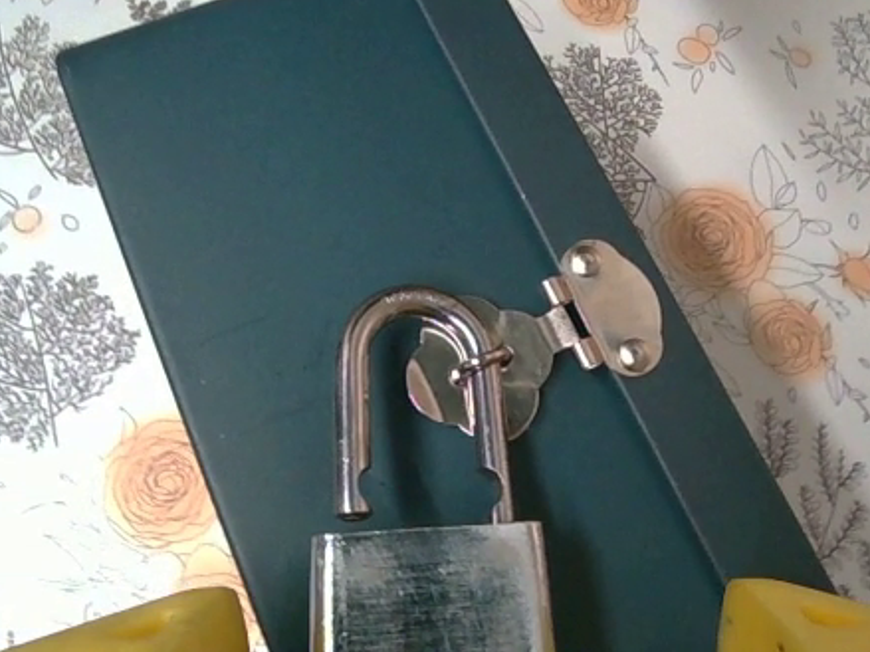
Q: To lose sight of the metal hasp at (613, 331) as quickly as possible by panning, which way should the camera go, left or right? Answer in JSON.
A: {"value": "left"}
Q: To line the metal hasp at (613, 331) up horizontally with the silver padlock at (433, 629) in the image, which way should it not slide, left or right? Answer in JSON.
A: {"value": "right"}
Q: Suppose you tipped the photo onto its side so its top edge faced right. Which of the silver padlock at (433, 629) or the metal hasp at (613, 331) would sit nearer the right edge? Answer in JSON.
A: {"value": "the metal hasp"}
